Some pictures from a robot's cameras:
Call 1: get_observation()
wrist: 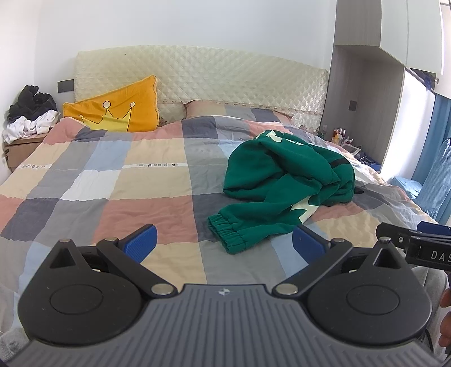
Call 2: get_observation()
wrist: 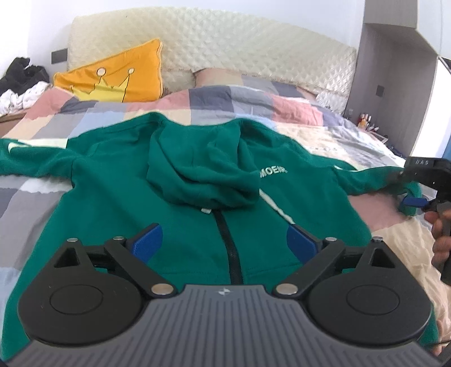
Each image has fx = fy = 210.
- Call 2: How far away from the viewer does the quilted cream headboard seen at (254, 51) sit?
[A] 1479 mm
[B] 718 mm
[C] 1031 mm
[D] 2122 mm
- [C]
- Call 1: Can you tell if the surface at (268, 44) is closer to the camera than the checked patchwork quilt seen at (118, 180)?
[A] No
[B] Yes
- [A]
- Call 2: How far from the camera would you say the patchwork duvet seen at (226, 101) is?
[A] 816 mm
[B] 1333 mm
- [A]
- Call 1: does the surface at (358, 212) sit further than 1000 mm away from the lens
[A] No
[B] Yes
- [A]
